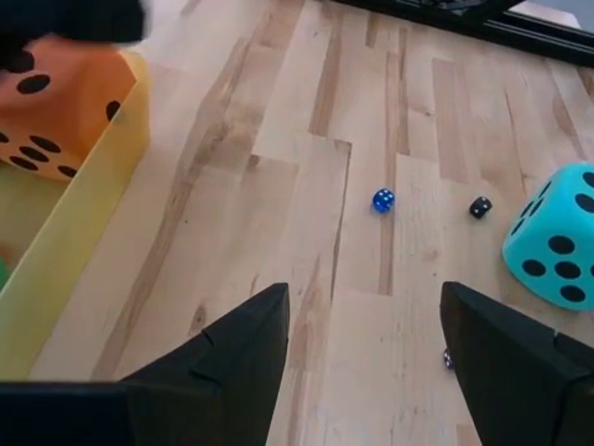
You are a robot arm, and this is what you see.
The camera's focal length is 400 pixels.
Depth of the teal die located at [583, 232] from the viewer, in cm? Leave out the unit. 24.9
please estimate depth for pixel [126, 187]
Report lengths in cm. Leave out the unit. 31.9
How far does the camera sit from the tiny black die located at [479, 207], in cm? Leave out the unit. 33.8
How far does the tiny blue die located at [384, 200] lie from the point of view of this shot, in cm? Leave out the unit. 32.9
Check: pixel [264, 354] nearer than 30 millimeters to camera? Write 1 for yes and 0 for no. 0
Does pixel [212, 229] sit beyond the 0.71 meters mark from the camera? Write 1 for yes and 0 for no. 0
